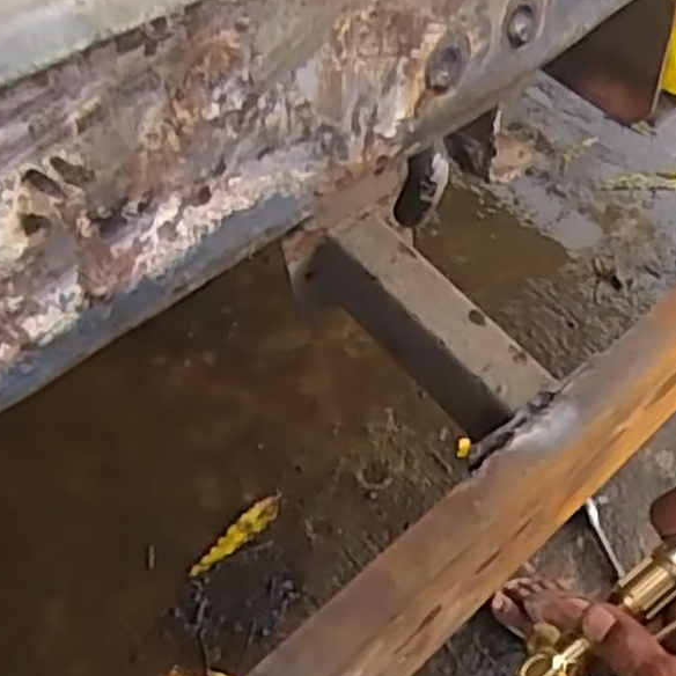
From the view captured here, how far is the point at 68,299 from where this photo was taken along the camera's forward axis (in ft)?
0.77

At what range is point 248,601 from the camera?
127.0cm

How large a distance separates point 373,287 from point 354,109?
45.1 centimetres

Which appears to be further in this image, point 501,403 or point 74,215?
point 501,403

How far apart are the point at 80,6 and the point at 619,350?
547 mm

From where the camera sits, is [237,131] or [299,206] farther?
[299,206]

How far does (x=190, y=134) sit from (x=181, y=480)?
3.891 ft

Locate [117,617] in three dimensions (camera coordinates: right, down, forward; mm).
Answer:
(-294, 383, 1279)

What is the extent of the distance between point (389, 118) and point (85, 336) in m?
0.11

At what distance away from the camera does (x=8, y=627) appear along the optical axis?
1.27m

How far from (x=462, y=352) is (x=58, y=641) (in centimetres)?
85.7

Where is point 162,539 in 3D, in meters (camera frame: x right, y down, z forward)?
(-0.243, 0.290, 1.328)

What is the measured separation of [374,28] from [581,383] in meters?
0.43

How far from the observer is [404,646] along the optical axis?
1.997ft

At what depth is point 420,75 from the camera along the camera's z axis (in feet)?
0.90

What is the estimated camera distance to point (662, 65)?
409mm

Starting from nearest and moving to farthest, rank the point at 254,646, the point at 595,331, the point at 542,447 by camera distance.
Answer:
the point at 542,447 → the point at 254,646 → the point at 595,331

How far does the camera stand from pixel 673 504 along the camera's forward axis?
1.491 feet

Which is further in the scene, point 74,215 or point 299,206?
point 299,206

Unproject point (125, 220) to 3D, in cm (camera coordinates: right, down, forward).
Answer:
(-5.1, -2.9, 23.2)

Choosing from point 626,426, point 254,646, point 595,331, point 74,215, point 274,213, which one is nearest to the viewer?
point 74,215

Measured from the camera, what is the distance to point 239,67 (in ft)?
0.75

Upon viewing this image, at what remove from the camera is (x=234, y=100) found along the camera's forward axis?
0.768 feet
